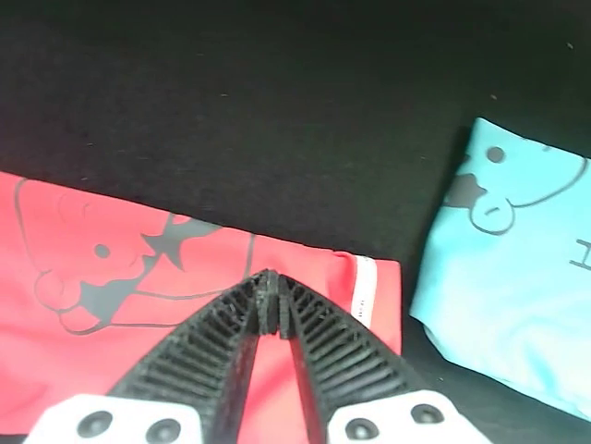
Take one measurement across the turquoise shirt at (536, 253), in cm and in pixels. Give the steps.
True span: about 14.6 cm
Endpoints: (491, 377), (574, 154)
Span in the image = sqrt((574 - 491)^2 + (377 - 154)^2) = 238 px
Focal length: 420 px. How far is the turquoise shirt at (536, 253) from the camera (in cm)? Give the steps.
Distance = focal length * true span / span in the image = 420 * 14.6 / 238 = 25.8 cm
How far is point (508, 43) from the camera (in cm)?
27.9
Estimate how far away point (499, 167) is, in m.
0.260
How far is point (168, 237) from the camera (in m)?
0.250
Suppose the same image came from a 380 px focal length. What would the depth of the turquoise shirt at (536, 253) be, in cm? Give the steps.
Distance = focal length * true span / span in the image = 380 * 14.6 / 238 = 23.3 cm
